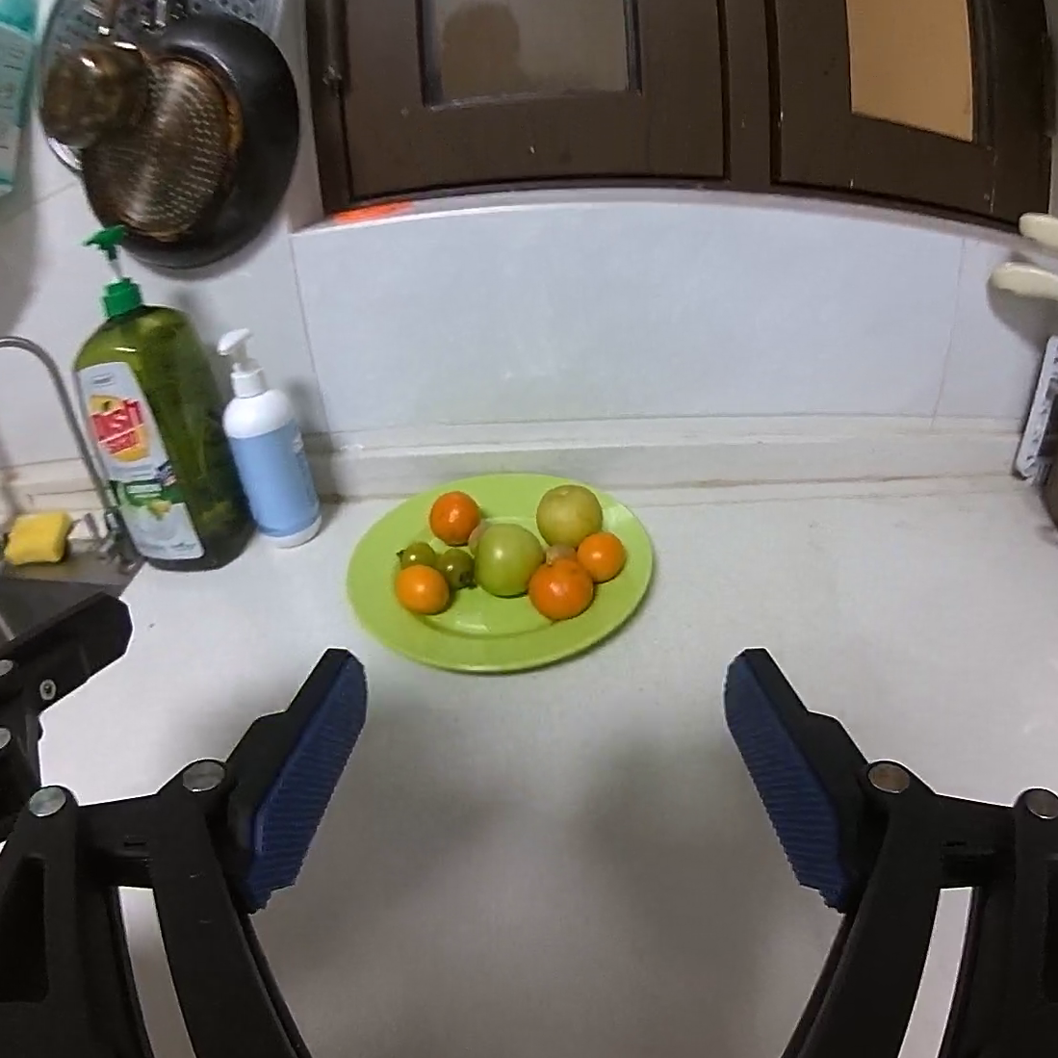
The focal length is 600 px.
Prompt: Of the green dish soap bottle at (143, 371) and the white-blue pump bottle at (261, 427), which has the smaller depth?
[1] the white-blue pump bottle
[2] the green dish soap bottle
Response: 2

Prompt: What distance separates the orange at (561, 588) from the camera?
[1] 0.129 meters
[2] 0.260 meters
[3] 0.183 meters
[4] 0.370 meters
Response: 4

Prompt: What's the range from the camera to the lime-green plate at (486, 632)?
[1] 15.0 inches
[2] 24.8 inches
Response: 1

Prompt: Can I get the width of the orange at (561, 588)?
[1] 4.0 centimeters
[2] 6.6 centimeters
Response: 1

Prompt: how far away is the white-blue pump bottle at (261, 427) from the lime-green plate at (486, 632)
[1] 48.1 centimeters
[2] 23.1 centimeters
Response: 2

